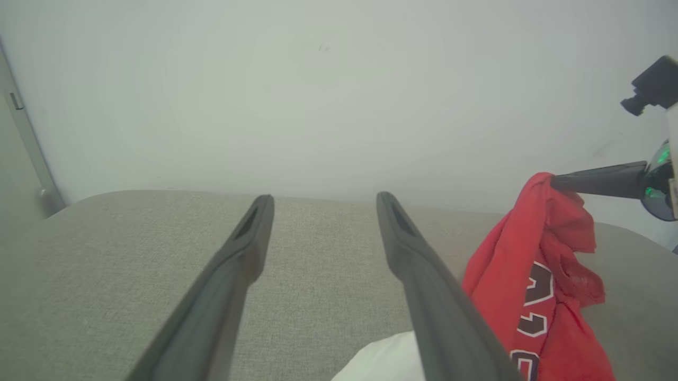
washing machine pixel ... not in frame
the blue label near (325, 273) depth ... not in the image
far object the garment near (535, 286) vs point (207, 63) ... point (207, 63)
the pale wall near (318, 90) range from camera ... 551 mm
